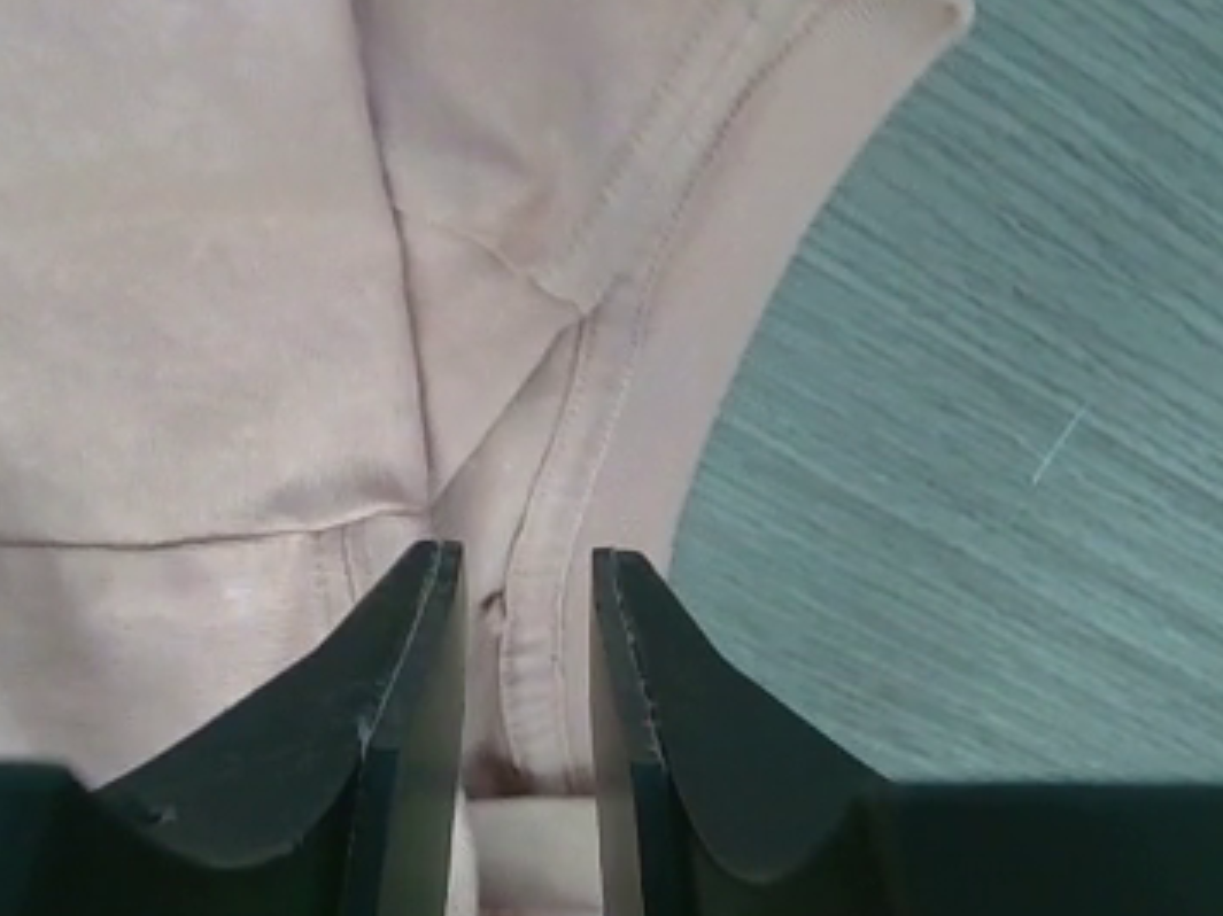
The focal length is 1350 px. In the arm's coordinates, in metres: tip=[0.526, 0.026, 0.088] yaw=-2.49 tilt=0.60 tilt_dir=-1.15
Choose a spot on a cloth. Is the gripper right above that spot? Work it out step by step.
Cloth: pixel (139, 108)
Going straight down, the gripper lands at: (467, 415)
Gap right in the picture ≈ -0.045 m
Gap up in the picture ≈ 0.046 m
Picture right, in the arm's axes = (cos(yaw), sin(yaw)) = (cos(-2.49), sin(-2.49)) = (-0.795, -0.606)
Picture up, in the arm's axes = (-sin(yaw), cos(yaw)) = (0.606, -0.795)
Move = gap right · picture right + gap up · picture up = -0.045 · (-0.795, -0.606) + 0.046 · (0.606, -0.795) = (0.064, -0.009) m
Target = tip + move = (0.526, 0.026) + (0.064, -0.009) = (0.590, 0.017) m
Length of the move = √(0.064² + (-0.009)²) = 0.065 m
Lined up (within 0.02 m)? 0.065 ≥ 0.02, so no
